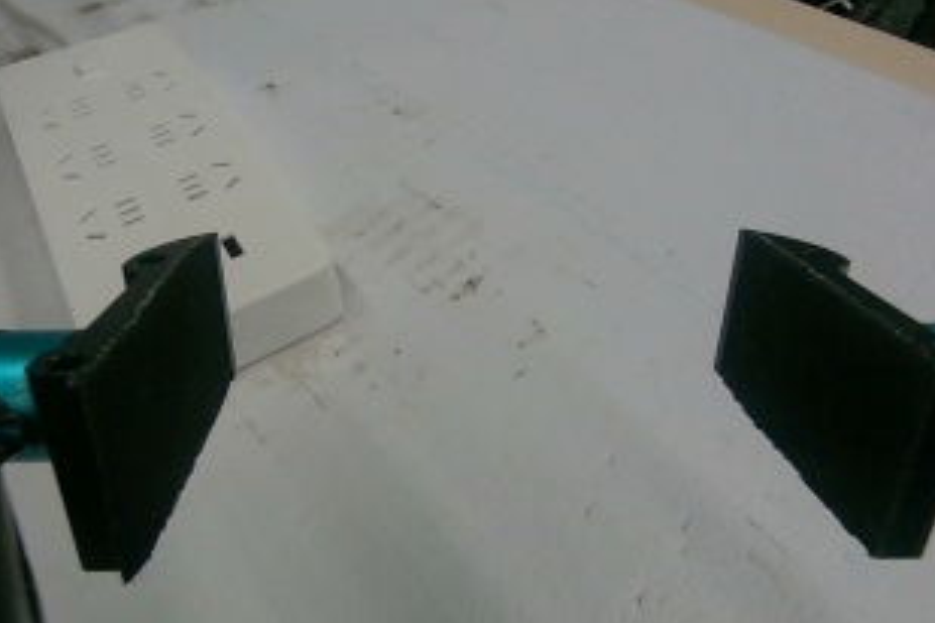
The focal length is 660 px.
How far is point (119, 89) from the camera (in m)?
0.306
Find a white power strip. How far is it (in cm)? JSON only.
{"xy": [149, 173], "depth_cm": 26.4}
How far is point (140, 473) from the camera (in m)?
0.081
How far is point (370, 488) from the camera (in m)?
0.205
